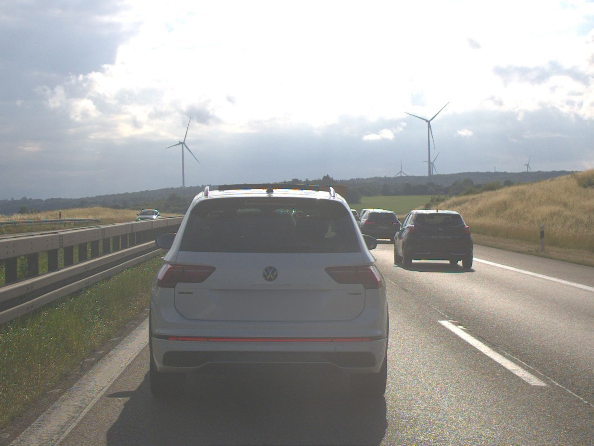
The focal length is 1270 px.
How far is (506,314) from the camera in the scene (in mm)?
18126

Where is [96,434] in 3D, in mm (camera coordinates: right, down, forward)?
(-1341, 1405, 8506)

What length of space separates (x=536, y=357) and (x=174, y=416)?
510cm

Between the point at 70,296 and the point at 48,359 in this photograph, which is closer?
the point at 48,359

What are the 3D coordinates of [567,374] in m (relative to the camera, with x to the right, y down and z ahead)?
(2.48, 1.38, 11.71)

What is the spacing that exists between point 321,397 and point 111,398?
1766 millimetres

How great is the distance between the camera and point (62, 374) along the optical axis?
1105 centimetres

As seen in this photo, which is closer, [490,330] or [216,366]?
[216,366]

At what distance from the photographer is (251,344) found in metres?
9.18

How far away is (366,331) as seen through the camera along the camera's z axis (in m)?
9.17

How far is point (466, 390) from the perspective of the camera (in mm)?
10584

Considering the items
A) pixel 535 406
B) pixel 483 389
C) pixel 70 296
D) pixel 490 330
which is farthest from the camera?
pixel 490 330

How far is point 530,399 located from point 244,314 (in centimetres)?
257

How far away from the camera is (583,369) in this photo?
12022 millimetres

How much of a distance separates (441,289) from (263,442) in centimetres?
1510

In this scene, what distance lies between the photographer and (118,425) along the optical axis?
346 inches

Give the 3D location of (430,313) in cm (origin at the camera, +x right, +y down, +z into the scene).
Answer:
(189, 128, 1801)

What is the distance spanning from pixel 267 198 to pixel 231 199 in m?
0.27

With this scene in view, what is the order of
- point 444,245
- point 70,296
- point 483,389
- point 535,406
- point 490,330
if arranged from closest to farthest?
point 535,406 → point 483,389 → point 70,296 → point 490,330 → point 444,245

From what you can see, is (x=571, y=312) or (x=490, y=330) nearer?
(x=490, y=330)

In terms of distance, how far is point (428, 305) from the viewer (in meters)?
19.4

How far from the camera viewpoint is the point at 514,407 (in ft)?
31.6

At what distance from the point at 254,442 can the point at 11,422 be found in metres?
1.83
